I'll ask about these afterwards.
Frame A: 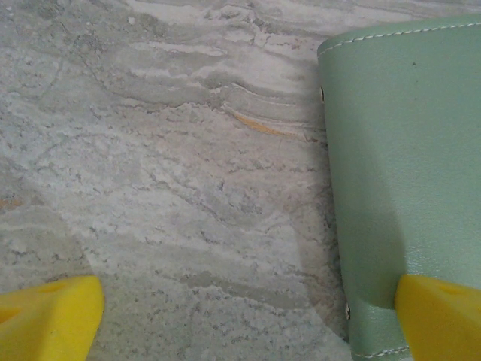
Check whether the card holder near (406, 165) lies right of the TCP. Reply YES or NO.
YES
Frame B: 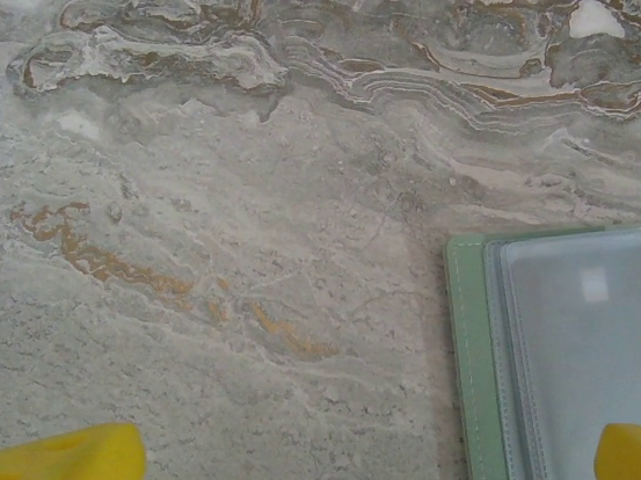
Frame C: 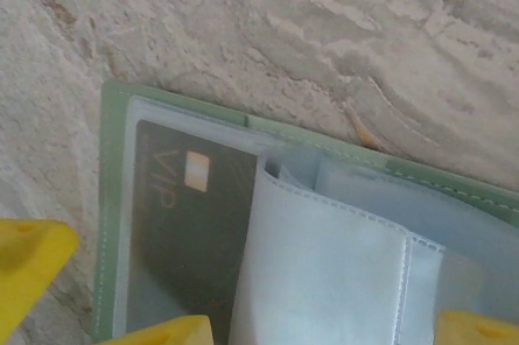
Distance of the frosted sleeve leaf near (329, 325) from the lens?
108 mm
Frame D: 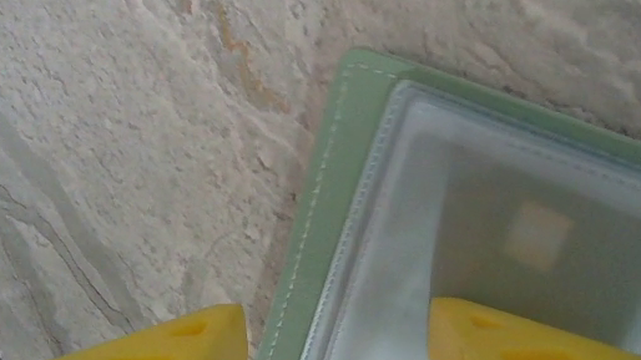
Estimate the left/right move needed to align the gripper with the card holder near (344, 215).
Right: 2 mm
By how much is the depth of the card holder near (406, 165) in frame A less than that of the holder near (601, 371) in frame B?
52 mm
